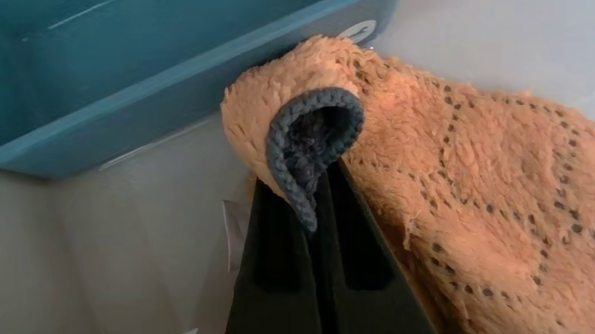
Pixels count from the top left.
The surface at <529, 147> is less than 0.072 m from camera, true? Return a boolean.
False
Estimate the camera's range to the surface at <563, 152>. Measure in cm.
16.4 cm
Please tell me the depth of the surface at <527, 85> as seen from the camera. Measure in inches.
7.7 in
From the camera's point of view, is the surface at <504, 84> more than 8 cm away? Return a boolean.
True
